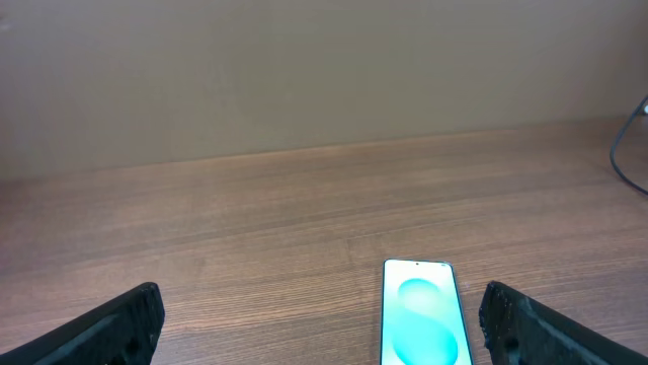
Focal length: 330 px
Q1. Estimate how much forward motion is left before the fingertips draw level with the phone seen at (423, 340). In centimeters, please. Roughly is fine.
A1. 11 centimeters.

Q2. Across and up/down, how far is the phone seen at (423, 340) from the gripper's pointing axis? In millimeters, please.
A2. 80 millimeters right, then 157 millimeters down.

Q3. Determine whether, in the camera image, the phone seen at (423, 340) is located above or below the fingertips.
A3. Below.

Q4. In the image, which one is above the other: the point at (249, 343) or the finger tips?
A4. The finger tips.

